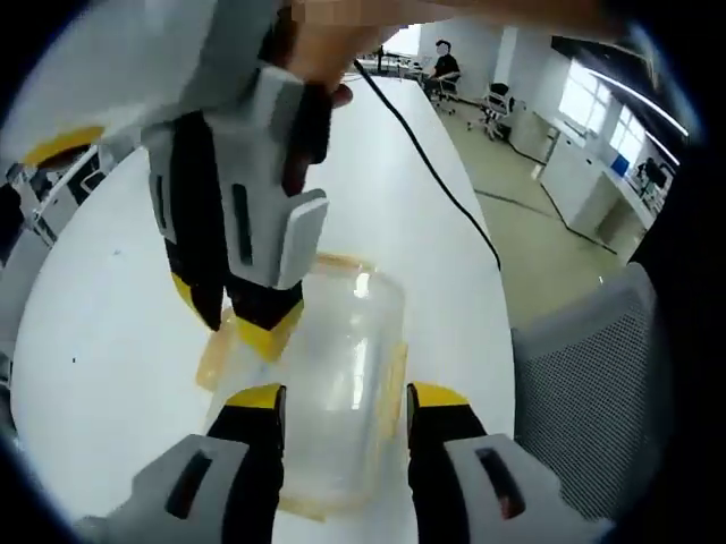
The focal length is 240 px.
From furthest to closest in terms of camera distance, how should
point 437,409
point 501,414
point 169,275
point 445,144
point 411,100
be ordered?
point 411,100, point 445,144, point 169,275, point 501,414, point 437,409

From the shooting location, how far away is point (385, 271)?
26.0 cm

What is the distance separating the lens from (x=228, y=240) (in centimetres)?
7.3

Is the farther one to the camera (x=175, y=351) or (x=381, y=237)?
(x=381, y=237)

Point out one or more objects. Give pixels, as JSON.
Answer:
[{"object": "clear plastic yellow-latched food container", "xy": [340, 363]}]

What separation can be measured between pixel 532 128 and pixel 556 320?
3.472 metres

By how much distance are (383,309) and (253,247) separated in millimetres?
178

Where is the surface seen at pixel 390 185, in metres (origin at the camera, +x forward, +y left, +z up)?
(0.357, -0.052, 0.137)

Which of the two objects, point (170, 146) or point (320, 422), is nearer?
point (170, 146)

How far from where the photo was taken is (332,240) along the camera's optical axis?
28.2 centimetres

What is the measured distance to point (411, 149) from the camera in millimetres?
444

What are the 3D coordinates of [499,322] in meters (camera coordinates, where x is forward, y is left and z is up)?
(0.227, -0.157, -0.054)

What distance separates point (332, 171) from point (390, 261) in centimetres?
20.2

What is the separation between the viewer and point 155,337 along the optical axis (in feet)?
0.640

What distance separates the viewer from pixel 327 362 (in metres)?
0.201

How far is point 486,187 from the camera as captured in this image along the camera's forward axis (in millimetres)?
1765

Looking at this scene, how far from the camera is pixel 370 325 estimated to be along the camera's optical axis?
0.223 meters

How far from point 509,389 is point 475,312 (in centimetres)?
9.3
